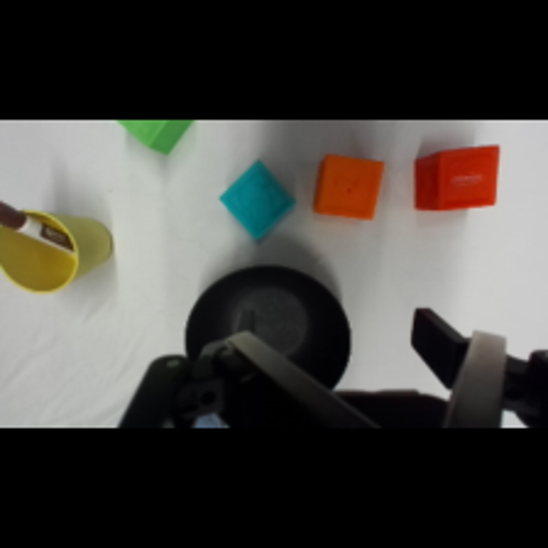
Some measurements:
Tell me the width of the orange cube @ (346, 187) in the real world.

Just about 0.059 m.

Figure out whether the black bowl or the orange cube @ (346, 187) is nearer the camera.

I'd say the orange cube.

